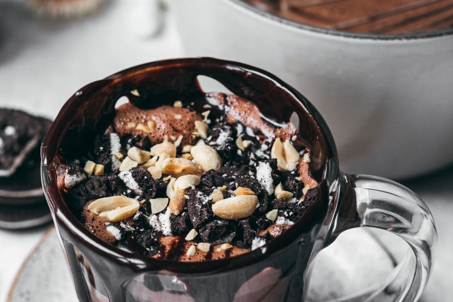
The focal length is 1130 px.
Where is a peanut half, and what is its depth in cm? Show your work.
Location: (115, 208)
Endpoints: (87, 208), (138, 208)
Span in the image = 138 - 87 = 51 px
Actual span: about 1.6 cm
Depth = focal length * actual span / span in the image = 1130 * 1.6 / 51 = 35.5 cm
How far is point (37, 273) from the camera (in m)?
0.445
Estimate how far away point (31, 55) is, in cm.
55.7
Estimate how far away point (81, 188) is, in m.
0.364
